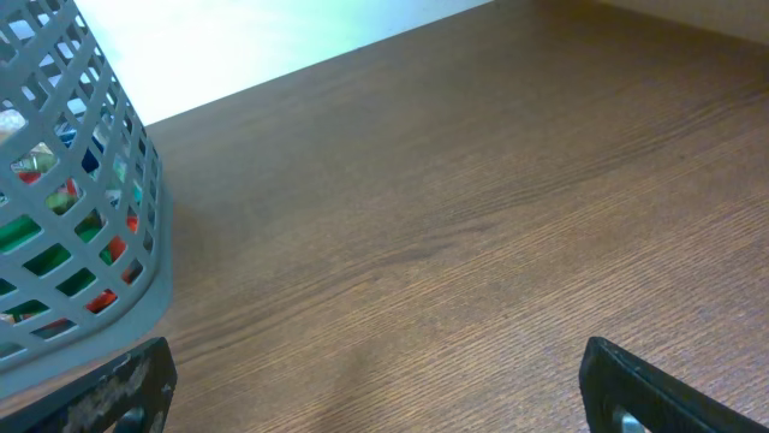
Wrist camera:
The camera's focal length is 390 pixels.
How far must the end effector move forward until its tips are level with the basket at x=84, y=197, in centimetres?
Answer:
13 cm.
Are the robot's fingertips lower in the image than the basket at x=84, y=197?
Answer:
Yes.
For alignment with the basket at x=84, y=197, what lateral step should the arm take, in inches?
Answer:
Left 7 in.
